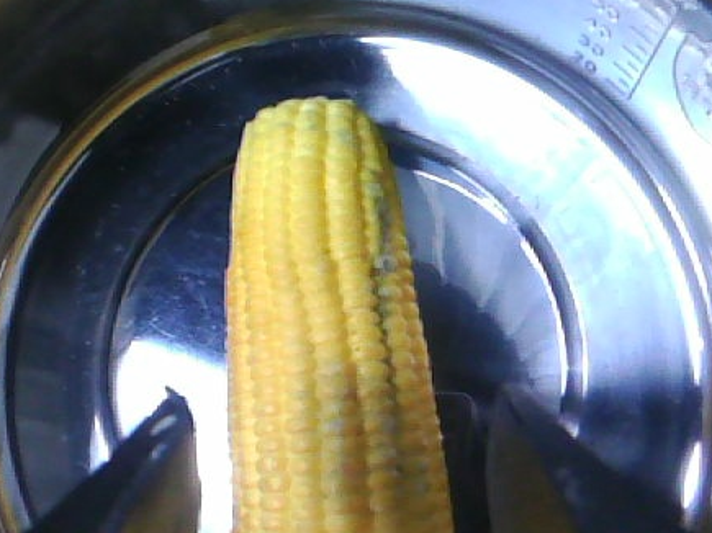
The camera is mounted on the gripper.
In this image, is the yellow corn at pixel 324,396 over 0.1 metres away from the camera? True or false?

true

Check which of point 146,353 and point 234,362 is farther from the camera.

point 146,353

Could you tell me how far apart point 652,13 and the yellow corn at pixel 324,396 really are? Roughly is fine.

0.10 metres

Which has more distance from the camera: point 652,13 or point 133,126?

point 133,126

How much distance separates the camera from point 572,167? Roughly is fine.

0.20 metres

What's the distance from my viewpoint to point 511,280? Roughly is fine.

0.21 metres

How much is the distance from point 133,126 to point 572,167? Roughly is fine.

0.12 metres

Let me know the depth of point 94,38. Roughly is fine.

0.20 metres

